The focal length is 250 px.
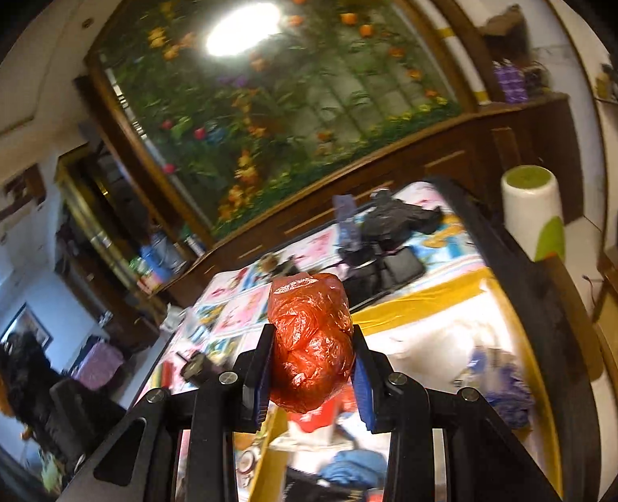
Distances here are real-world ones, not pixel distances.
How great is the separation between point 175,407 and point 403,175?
126.2cm

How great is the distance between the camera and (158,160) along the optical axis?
1422 millimetres

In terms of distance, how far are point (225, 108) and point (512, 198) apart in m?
1.46

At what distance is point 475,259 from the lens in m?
0.27

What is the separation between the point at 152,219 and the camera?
1.91m

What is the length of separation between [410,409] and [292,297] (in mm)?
71

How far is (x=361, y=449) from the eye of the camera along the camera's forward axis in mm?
148

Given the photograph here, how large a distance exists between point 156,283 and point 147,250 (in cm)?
33.6

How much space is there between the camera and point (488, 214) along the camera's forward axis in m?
0.32

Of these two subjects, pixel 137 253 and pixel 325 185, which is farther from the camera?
pixel 137 253

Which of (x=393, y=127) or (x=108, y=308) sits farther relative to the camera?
(x=108, y=308)

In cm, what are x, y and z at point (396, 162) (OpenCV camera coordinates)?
(42.5, -44.0, 110.5)

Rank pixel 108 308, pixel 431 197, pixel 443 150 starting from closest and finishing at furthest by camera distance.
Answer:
pixel 431 197, pixel 443 150, pixel 108 308

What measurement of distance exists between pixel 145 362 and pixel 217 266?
230.5cm

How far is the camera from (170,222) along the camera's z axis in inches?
64.66

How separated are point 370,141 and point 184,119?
3.596 ft

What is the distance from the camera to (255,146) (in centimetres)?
128.1

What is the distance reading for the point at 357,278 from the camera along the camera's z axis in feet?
1.23

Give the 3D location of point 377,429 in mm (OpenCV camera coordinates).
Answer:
(21, 54, 59)

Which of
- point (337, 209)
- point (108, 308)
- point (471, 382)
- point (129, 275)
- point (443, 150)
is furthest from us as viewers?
point (108, 308)

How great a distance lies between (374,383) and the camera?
0.07 meters

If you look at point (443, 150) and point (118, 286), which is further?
point (118, 286)

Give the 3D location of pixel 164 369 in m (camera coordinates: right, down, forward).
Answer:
(-0.372, 0.297, 0.497)
